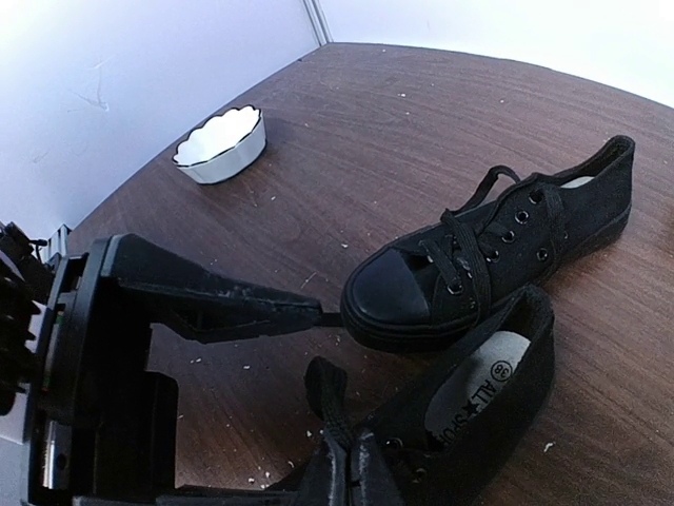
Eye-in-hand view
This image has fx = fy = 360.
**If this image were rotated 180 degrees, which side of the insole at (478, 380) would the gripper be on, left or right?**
Right.

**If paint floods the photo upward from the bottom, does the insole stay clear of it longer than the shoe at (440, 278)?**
No.

